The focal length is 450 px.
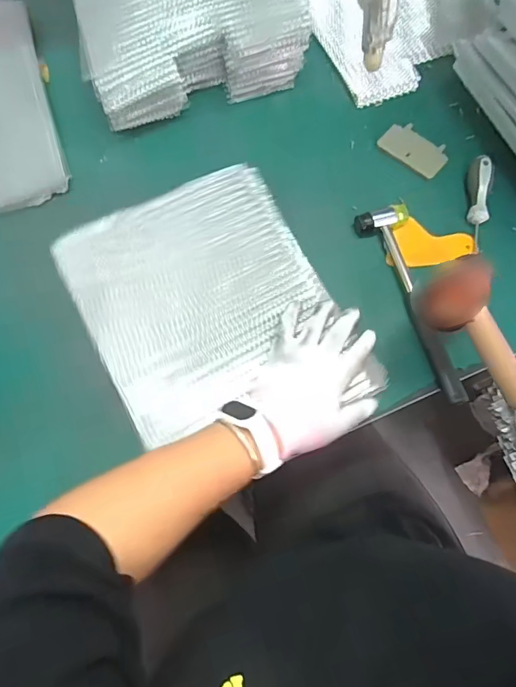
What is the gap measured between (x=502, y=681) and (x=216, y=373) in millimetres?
340

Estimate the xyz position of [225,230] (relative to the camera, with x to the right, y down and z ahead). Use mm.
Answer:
(-38, -134, 533)

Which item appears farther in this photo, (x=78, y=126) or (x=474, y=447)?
(x=474, y=447)

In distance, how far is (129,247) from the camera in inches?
20.39

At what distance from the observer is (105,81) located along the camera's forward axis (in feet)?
1.699

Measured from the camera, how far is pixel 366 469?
2.066ft

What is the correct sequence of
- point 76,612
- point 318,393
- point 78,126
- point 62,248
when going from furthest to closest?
1. point 78,126
2. point 62,248
3. point 318,393
4. point 76,612

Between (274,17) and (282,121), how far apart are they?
135 mm

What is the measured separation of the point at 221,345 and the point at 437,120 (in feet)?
1.376

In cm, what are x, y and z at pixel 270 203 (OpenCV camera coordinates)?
(1.5, -17.2, 55.7)

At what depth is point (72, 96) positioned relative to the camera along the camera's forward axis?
59.6 centimetres

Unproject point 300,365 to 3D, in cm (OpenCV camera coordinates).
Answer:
(4.3, 2.2, 45.6)

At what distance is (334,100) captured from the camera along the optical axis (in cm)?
60.5

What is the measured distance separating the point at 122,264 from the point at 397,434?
2.999 feet

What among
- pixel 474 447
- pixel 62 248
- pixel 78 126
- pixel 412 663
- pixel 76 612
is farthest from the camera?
pixel 474 447

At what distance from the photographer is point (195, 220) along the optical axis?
1.751 ft

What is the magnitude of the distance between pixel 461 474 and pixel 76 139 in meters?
1.115

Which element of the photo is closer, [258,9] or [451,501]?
[258,9]

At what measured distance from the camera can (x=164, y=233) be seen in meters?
0.525

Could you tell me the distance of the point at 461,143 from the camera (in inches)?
22.82

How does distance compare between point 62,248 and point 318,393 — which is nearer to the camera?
point 318,393

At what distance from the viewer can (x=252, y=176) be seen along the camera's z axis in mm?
567

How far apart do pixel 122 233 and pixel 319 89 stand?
0.335 metres
